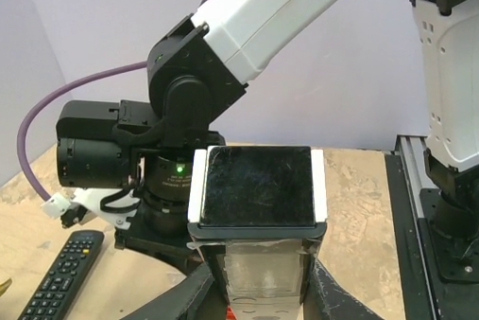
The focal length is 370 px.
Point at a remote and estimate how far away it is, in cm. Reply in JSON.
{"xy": [50, 303], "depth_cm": 44.4}
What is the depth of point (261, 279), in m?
0.106
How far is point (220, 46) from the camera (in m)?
0.271
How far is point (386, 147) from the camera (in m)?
0.799
